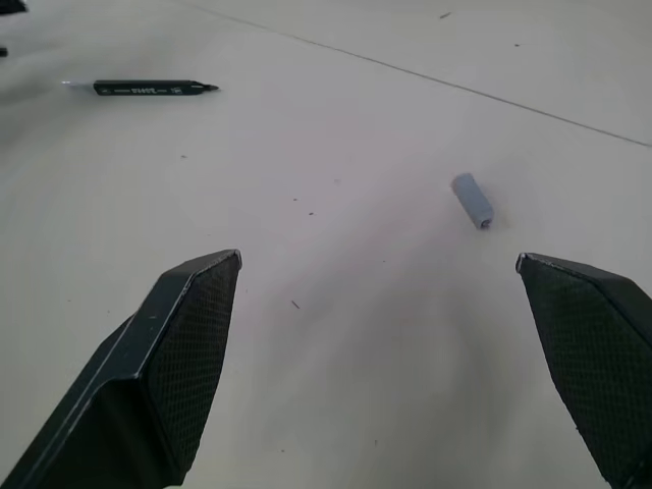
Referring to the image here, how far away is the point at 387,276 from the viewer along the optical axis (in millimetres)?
188

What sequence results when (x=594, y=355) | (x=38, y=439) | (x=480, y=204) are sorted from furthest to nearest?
(x=480, y=204) > (x=594, y=355) > (x=38, y=439)

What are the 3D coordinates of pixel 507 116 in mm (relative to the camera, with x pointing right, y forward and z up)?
(117, 250, 79)

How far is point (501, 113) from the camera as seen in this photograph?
25.1 cm

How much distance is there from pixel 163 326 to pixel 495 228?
0.18m

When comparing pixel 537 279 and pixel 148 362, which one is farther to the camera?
pixel 537 279

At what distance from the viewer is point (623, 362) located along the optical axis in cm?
6.5

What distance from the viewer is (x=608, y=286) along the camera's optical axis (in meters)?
0.07

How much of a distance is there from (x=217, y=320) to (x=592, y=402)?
0.07 metres

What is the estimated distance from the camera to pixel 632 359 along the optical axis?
0.209 ft

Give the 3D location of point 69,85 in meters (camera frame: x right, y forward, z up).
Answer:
(-0.209, 0.331, 0.132)

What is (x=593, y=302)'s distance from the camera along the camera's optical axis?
0.240ft

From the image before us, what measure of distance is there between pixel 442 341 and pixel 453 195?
0.09 metres

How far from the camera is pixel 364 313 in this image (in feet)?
0.58

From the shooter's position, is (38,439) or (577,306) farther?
(577,306)

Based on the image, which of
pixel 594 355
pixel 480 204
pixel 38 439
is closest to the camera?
pixel 38 439

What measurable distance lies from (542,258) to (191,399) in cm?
8.3

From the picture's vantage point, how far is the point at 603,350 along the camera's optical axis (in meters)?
0.07

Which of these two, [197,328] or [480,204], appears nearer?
[197,328]

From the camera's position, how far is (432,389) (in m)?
0.15

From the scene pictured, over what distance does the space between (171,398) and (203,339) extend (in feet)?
0.05

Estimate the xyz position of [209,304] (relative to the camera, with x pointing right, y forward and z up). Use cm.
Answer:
(-2.2, 8.1, -1.2)

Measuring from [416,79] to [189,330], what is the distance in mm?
264
